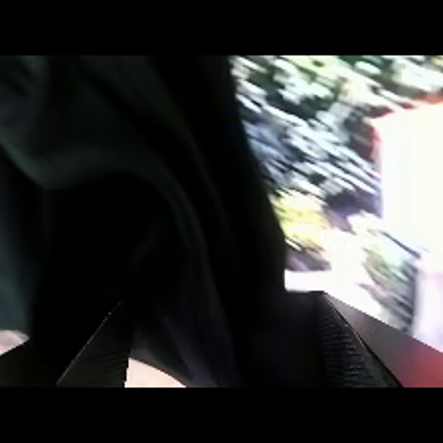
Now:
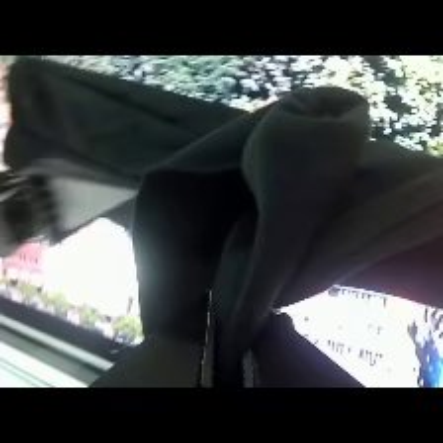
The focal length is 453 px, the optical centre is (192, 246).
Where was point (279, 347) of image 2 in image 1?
on the gripper
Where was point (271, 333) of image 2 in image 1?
on the gripper
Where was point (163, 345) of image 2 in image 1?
on the gripper
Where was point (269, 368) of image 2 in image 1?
on the gripper
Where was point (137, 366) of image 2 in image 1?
on the gripper
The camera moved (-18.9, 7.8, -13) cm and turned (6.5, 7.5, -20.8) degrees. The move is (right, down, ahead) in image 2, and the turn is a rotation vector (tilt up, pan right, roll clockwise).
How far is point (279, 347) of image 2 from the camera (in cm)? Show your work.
Same point in image 1: it moves with the camera, so can't triangulate
Estimated depth ≈ 12.5 cm
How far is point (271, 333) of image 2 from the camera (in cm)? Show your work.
Same point in image 1: it moves with the camera, so can't triangulate
Estimated depth ≈ 13.4 cm
